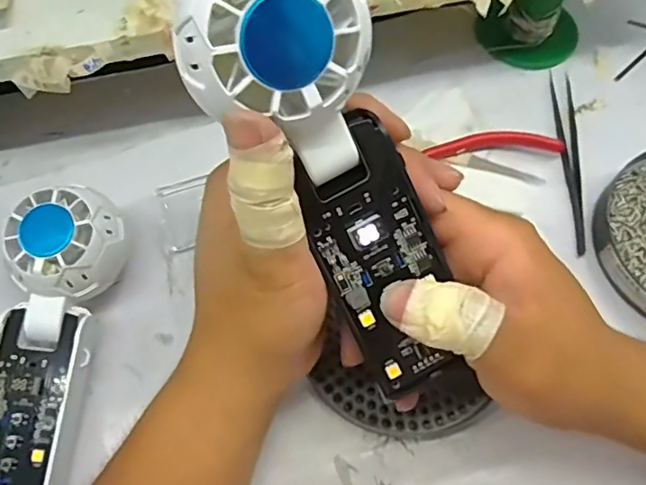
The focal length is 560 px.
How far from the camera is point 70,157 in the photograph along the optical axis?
1.177 ft

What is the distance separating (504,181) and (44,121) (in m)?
0.31

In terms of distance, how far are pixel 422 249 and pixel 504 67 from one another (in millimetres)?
235

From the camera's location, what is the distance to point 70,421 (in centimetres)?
27.1

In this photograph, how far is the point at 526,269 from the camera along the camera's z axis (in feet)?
0.69

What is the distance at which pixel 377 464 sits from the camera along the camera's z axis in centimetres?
29.0

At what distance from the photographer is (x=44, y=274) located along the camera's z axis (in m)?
0.27

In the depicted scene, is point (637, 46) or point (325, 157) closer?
point (325, 157)

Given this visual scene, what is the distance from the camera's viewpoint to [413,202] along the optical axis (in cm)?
20.8

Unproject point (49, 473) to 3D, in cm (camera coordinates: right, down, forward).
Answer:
(-12.9, 10.8, 25.7)

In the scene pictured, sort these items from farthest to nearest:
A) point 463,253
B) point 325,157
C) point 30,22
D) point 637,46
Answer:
point 637,46 > point 30,22 > point 463,253 > point 325,157

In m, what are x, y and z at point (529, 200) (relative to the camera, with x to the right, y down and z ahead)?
(0.125, -0.026, 0.352)

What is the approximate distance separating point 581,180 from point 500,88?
8.3 cm

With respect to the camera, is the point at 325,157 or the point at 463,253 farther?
the point at 463,253

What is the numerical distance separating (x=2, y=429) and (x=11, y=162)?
0.589ft

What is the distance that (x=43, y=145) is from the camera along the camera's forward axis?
14.31 inches

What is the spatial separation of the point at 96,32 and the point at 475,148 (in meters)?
0.23

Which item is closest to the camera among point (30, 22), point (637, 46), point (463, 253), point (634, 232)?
point (463, 253)

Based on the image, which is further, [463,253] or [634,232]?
[634,232]

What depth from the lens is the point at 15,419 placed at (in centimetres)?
26.5

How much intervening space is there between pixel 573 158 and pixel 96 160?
0.30 m

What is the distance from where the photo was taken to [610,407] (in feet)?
0.73

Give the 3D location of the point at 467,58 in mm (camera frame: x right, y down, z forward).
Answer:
(99, -129, 396)
